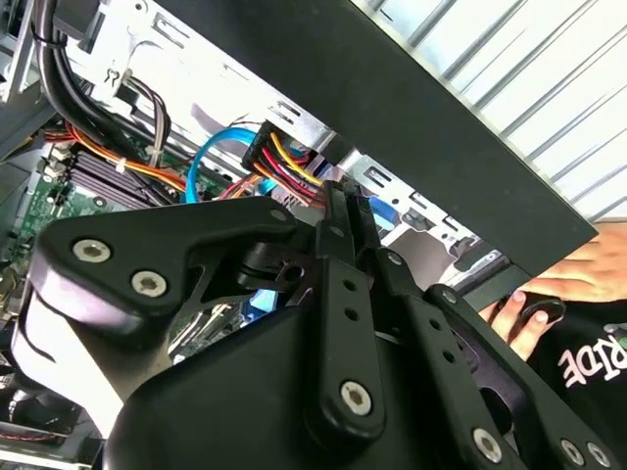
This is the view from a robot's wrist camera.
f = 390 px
<question>In three-dimensional space, how far apart are point (69, 201) and point (433, 311) in m? A rough figure will do. Reply in plain English.</question>
<answer>The direct distance between point (69, 201) and point (433, 311) works out to 0.36 m.</answer>
<question>What's the range from the camera to point (161, 64) in m? A rough figure will do. Reply in plain English.</question>
<answer>The camera sees point (161, 64) at a depth of 0.29 m.</answer>
<question>Measure how much further back point (568, 316) is relative to point (384, 52). (Unit: m) A rough figure will do. Reply in plain English.</question>
<answer>The distance from the camera to point (568, 316) exceeds that to point (384, 52) by 0.49 m.</answer>
<question>Compared with point (471, 121), is point (19, 243) farther from the camera? Yes or no?</question>
<answer>Yes.</answer>
<question>Give me the range from the camera to point (433, 311). (Unit: m) A rough figure will do. Reply in plain English.</question>
<answer>The range from the camera to point (433, 311) is 0.10 m.</answer>
